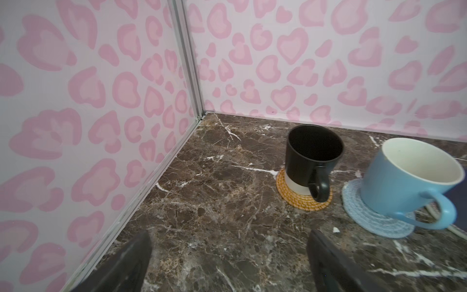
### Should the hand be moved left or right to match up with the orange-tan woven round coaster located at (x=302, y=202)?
Right.

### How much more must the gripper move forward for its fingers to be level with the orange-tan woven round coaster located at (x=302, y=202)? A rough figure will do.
Roughly 7 inches.

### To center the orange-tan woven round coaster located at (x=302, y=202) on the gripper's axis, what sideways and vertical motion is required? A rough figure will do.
Right 6 inches and down 6 inches.

